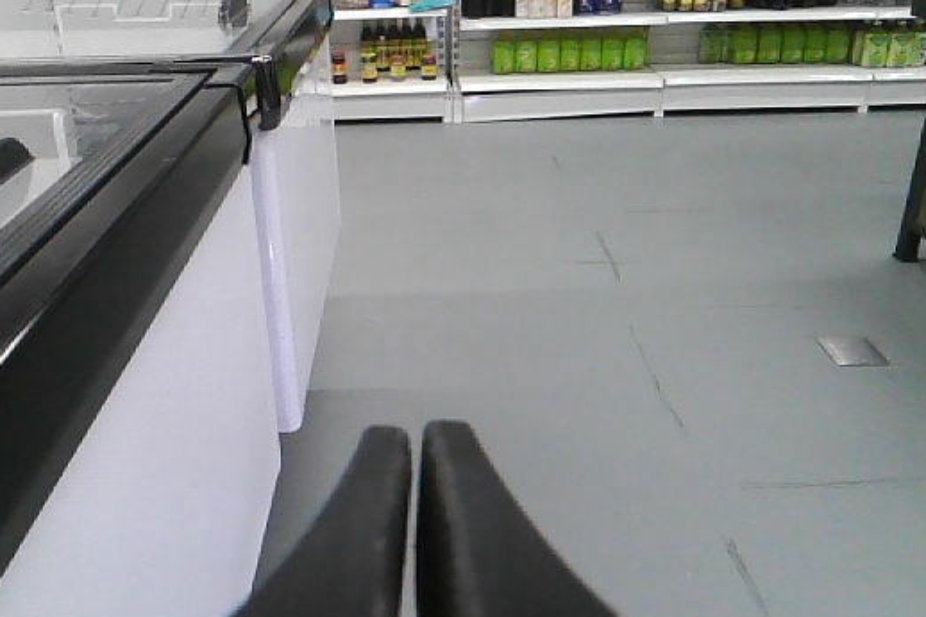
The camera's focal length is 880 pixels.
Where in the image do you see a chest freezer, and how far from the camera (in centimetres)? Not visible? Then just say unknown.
x=68, y=283, 44.4 centimetres
